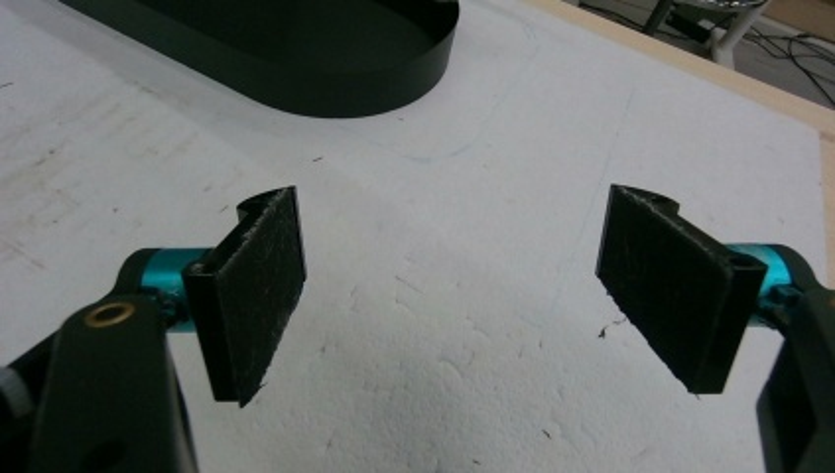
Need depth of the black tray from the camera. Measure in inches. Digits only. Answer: 10.3
